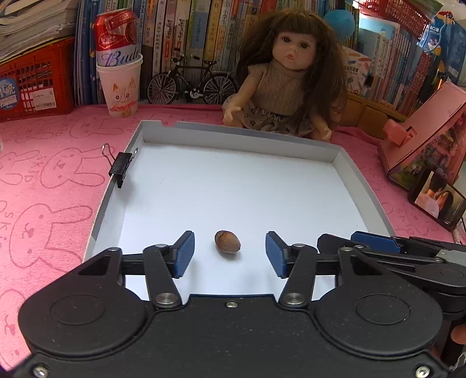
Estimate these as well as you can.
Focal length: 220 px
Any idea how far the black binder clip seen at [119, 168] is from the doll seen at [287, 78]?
Just about 273 millimeters.
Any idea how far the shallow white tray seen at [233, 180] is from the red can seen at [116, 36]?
Just about 265 millimeters.
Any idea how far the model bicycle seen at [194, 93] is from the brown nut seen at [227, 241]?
Just about 304 millimeters.
